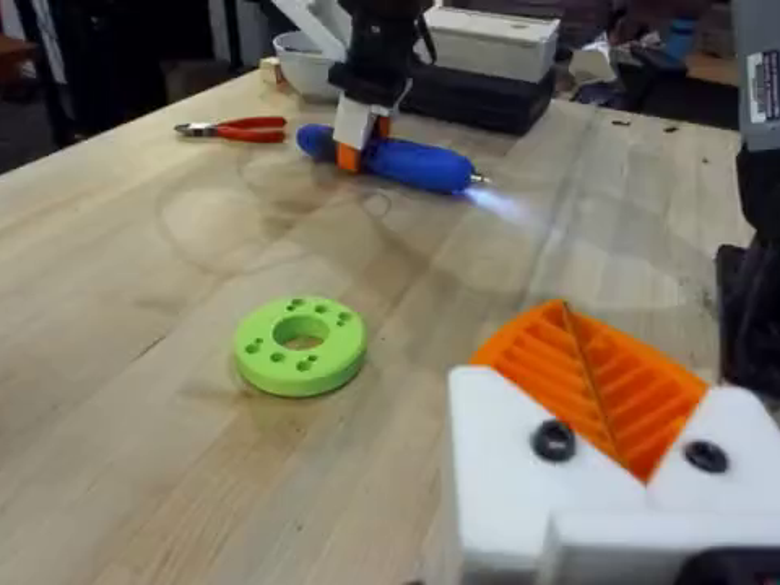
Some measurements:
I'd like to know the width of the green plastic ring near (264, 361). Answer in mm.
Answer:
approx. 86 mm
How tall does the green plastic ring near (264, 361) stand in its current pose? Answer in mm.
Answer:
approx. 22 mm
